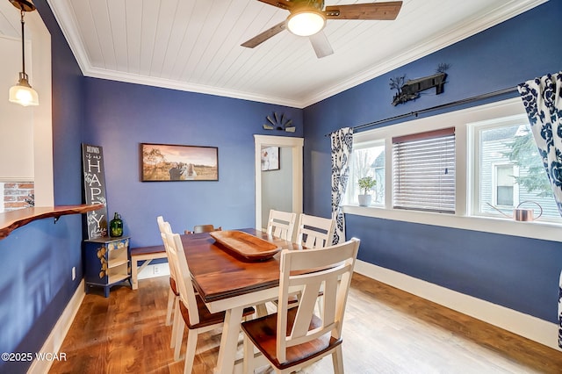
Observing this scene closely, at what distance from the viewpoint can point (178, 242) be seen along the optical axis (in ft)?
4.49

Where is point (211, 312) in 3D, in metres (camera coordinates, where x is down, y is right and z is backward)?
(0.59, -0.33, -1.21)

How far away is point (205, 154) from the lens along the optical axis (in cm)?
397

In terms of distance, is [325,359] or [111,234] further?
[111,234]

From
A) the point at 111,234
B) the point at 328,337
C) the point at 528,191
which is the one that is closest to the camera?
the point at 328,337

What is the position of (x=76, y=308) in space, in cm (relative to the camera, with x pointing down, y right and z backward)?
(122, -205, -260)

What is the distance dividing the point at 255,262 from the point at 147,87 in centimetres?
317

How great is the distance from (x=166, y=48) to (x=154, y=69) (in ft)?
2.09

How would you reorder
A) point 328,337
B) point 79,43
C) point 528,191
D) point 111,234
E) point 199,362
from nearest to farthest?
point 328,337 → point 199,362 → point 528,191 → point 79,43 → point 111,234

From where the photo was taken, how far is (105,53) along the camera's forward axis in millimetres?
2900

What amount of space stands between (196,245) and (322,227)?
1042 millimetres

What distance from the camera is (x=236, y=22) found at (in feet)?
7.73

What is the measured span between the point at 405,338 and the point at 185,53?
3560 millimetres

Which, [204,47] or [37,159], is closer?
[37,159]

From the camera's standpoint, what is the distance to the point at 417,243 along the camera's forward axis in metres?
2.96

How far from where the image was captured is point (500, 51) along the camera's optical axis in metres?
2.27

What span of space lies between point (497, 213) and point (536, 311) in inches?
32.3

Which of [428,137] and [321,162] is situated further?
[321,162]

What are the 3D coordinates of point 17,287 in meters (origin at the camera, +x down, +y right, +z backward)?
(0.53, -1.40, -1.37)

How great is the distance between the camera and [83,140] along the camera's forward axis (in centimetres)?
323

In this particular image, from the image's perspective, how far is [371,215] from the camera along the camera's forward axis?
3516mm

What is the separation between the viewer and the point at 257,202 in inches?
172

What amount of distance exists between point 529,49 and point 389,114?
1.34 m
